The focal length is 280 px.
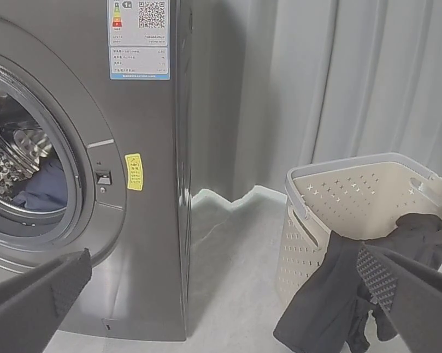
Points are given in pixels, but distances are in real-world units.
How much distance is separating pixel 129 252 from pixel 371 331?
2.013 feet

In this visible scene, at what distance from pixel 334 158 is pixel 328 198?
0.371m

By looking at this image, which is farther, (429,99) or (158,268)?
(429,99)

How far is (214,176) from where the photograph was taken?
3.428 feet

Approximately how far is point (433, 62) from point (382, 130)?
0.338 meters

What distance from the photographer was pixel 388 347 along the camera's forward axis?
599 millimetres

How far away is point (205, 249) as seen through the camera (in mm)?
884

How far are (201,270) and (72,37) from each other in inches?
27.63

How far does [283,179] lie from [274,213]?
0.442 feet

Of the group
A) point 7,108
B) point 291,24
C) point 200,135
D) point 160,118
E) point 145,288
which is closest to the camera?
point 160,118

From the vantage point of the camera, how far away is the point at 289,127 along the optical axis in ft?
3.130

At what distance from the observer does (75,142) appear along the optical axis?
33.9cm

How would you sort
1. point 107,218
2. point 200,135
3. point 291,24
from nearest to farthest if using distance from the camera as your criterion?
1. point 107,218
2. point 291,24
3. point 200,135

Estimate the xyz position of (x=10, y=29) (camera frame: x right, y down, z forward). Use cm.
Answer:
(-24.6, -15.7, 24.9)

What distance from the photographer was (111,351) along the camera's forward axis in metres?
0.593

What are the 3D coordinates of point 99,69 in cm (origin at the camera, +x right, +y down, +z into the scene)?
(-13.4, -11.2, 28.0)

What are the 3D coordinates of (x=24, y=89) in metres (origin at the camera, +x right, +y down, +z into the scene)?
(-0.241, -0.095, 0.291)

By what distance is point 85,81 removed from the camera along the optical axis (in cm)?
28.6

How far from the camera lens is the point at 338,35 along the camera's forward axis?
809mm

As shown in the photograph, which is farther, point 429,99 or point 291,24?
point 429,99

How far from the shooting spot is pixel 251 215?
1.024m

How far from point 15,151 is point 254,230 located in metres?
0.759

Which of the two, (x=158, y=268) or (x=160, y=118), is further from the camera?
(x=158, y=268)
